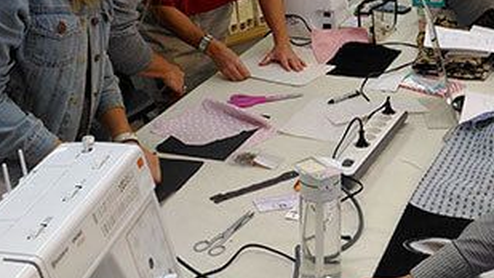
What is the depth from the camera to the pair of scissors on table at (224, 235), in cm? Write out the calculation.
Edge pixels: (193, 250), (255, 212)
Real size parallel to the image plane ≈ 15.0 cm
Apparent size = √((255 - 193)² + (250 - 212)²) = 73 px
Focal length ≈ 850 px
Depth = focal length · real size / apparent size = 850 · 15.0 / 73 = 174.7 cm
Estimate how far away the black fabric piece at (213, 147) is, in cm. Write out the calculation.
Edge pixels: (157, 145), (251, 137)
Real size parallel to the image plane ≈ 24.2 cm
Apparent size = √((251 - 157)² + (145 - 137)²) = 94 px
Depth = focal length · real size / apparent size = 850 · 24.2 / 94 = 218.8 cm
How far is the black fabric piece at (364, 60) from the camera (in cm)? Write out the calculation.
Edge pixels: (332, 57), (394, 61)
Real size parallel to the image plane ≈ 20.8 cm
Apparent size = √((394 - 332)² + (61 - 57)²) = 62 px
Depth = focal length · real size / apparent size = 850 · 20.8 / 62 = 285.2 cm
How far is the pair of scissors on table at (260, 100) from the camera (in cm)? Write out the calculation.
Edge pixels: (229, 97), (300, 96)
Real size parallel to the image plane ≈ 20.9 cm
Apparent size = √((300 - 229)² + (97 - 96)²) = 71 px
Depth = focal length · real size / apparent size = 850 · 20.9 / 71 = 250.2 cm
